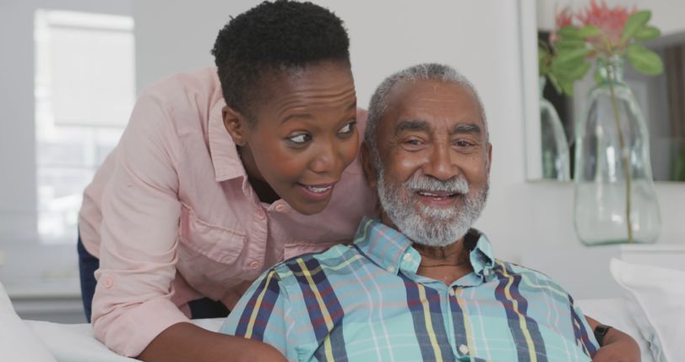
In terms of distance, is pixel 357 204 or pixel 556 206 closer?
pixel 357 204

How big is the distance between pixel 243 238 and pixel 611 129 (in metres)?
1.46

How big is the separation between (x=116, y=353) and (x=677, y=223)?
211cm

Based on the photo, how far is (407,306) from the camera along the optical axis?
1459 millimetres

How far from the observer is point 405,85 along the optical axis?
1579 mm

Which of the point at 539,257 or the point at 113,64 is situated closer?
the point at 539,257

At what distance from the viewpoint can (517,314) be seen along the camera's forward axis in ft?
4.90

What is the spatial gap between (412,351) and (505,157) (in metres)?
1.44

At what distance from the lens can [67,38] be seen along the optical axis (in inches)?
180

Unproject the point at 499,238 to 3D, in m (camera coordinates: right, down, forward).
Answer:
(0.45, 0.16, 2.70)

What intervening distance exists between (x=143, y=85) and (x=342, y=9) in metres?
0.57

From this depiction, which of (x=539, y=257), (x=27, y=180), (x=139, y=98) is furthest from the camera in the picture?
(x=27, y=180)

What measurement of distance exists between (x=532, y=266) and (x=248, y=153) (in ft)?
4.40

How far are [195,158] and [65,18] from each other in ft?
11.0

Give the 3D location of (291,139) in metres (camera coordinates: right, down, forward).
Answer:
(-0.07, -0.06, 1.29)

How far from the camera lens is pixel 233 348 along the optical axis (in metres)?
1.24

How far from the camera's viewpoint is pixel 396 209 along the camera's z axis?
5.05ft

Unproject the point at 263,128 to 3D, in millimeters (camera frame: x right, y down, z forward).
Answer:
(-109, -73, 1305)

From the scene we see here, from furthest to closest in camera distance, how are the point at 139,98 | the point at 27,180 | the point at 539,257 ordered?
1. the point at 27,180
2. the point at 539,257
3. the point at 139,98

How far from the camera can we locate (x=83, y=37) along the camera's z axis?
460cm

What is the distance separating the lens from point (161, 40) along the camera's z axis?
8.39ft

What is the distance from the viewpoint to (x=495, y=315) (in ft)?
4.84
